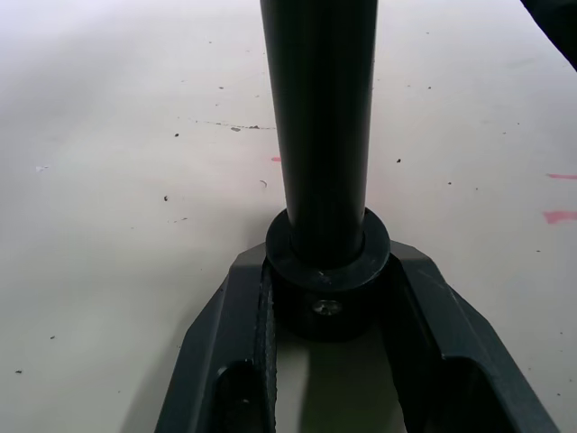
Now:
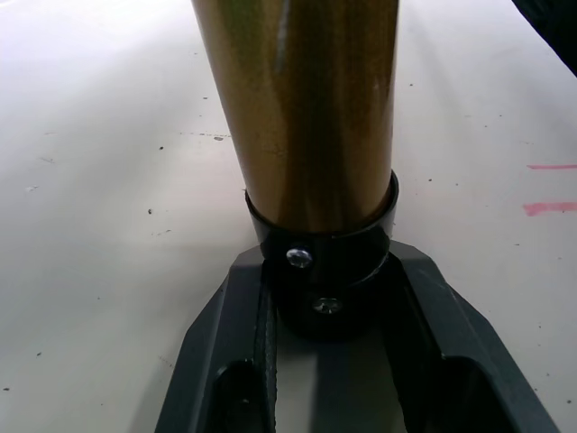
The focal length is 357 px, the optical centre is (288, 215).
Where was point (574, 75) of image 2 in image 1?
out of view
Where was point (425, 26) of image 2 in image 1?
[442, 31]
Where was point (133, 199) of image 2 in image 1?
[147, 185]
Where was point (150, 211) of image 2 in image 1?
[165, 198]
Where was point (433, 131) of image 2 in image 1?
[450, 135]
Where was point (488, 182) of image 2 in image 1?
[505, 189]
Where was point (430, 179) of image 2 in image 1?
[449, 182]
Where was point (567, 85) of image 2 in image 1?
out of view
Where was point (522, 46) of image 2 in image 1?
[539, 56]
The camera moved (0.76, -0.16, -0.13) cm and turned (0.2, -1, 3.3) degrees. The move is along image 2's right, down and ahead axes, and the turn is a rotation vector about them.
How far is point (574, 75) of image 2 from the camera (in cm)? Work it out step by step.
In image 1: out of view, so can't triangulate
Estimated depth ~ 16.2 cm
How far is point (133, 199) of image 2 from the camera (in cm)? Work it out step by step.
In image 1: (147, 185)
Lens distortion: small
With the camera's turn undone = (147, 185) rotated by (-0.2, 1, -3.3) degrees = (153, 194)
Parallax in x = 153 - 133 = 20 px
Pixels from centre = 153 - 288 = -135 px
Depth = (focal length * move right - pixels from centre * move ahead) / parallax = (357 * 0.76 - (-135) * (-0.13)) / 20 = (271.32 - 17.55) / 20 = 253.77 / 20 = 12.7 cm
